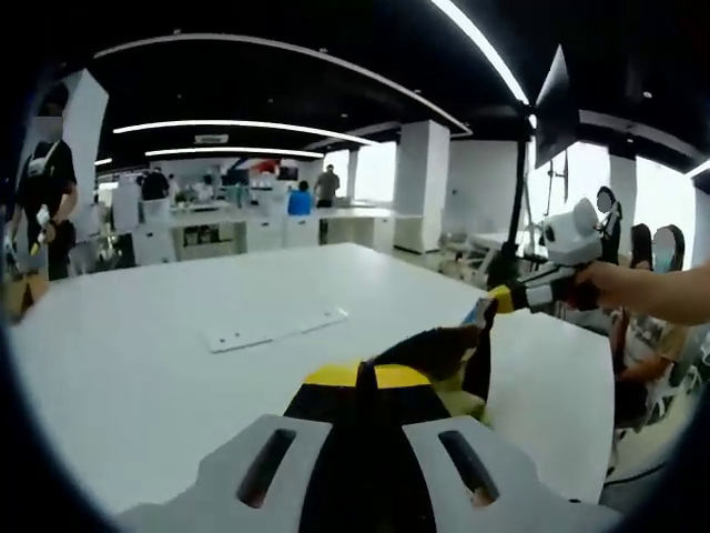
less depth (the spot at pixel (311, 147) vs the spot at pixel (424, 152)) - The spot at pixel (424, 152)
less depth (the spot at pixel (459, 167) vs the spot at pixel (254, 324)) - The spot at pixel (254, 324)
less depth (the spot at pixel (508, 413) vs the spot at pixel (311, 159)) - The spot at pixel (508, 413)
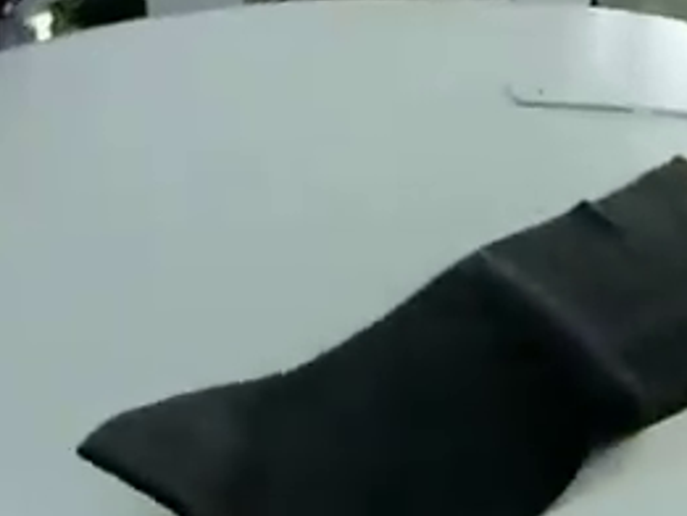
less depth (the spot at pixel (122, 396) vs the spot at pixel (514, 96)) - The spot at pixel (122, 396)
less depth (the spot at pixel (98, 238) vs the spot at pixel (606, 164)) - The spot at pixel (98, 238)
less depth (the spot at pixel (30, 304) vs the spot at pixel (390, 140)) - The spot at pixel (30, 304)
